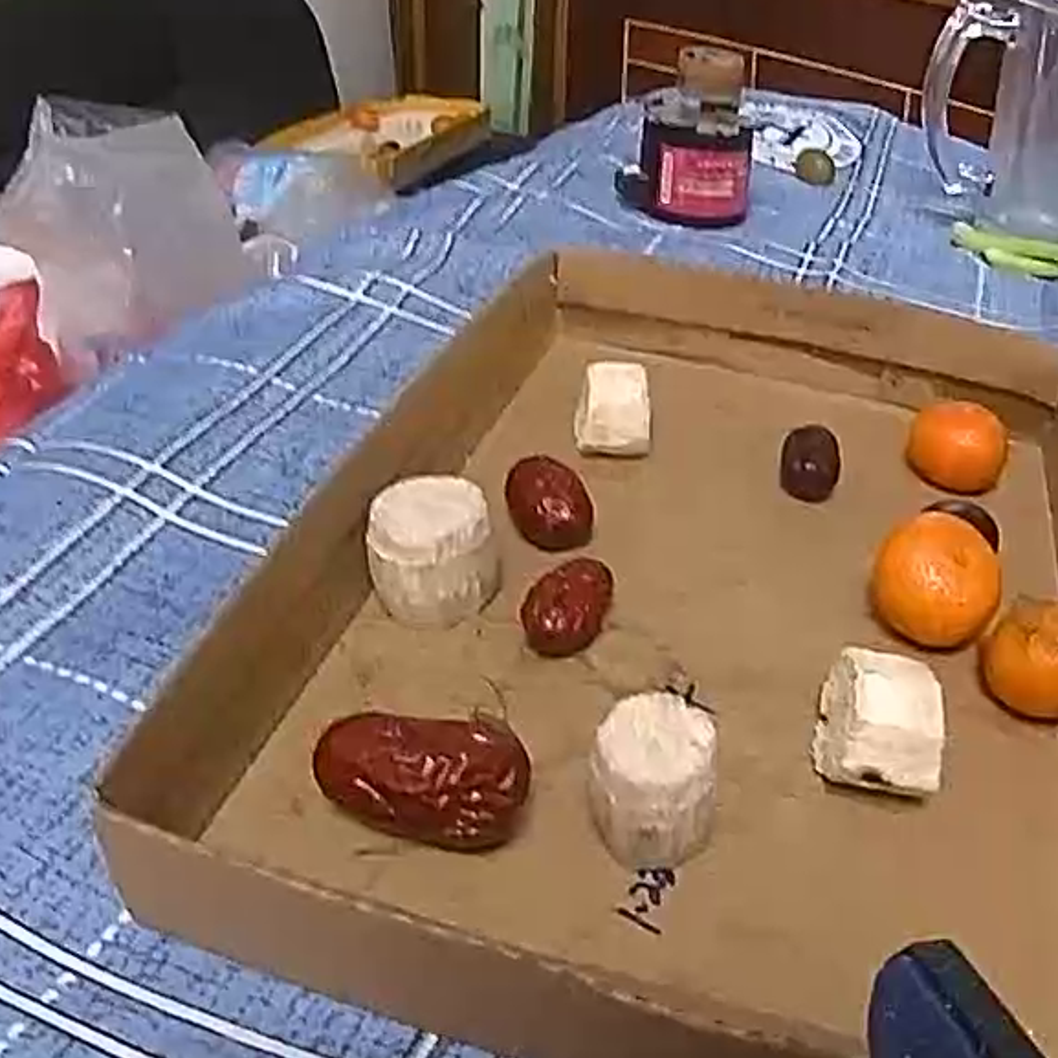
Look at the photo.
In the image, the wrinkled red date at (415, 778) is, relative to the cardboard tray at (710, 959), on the left.
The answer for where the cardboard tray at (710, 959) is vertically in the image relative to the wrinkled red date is down.
